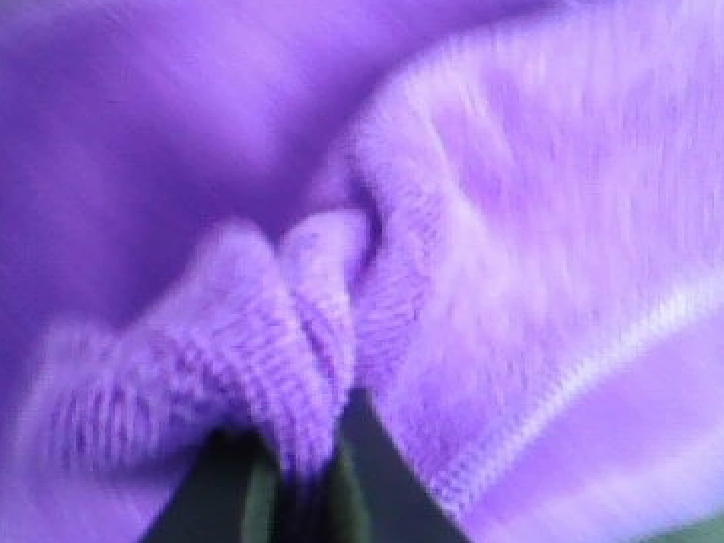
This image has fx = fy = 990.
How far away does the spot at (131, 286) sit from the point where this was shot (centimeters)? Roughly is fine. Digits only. 19
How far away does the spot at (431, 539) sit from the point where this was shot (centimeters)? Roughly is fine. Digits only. 9
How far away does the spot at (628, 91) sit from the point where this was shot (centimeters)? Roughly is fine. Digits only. 21
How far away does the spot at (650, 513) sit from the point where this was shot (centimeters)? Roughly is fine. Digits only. 22
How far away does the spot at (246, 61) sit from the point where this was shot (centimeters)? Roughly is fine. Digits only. 20
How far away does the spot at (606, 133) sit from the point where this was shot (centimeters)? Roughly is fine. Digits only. 21
